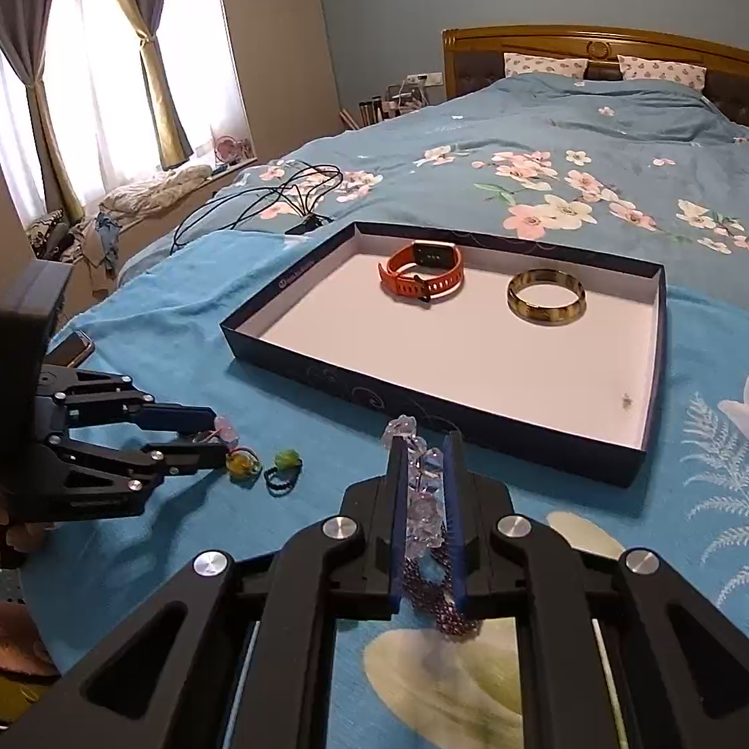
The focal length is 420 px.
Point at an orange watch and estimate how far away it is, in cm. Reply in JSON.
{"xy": [421, 254], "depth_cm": 36.6}
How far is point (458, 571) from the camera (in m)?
0.072
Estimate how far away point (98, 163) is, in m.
1.687
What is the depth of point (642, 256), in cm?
47.6
